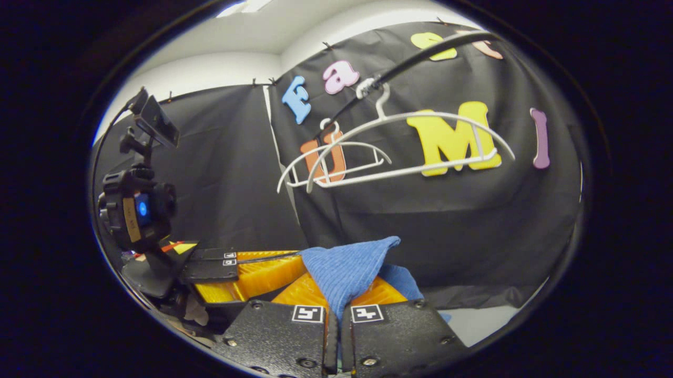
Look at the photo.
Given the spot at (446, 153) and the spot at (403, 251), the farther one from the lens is the spot at (403, 251).
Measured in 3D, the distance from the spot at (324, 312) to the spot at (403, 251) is 82.2cm.
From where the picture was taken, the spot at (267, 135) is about 98.3cm away.
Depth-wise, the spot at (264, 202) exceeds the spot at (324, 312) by 95.0cm.
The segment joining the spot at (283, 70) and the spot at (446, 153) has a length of 157.1cm.
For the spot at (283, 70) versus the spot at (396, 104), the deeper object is the spot at (283, 70).
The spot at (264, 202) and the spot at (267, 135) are 50.6cm apart.
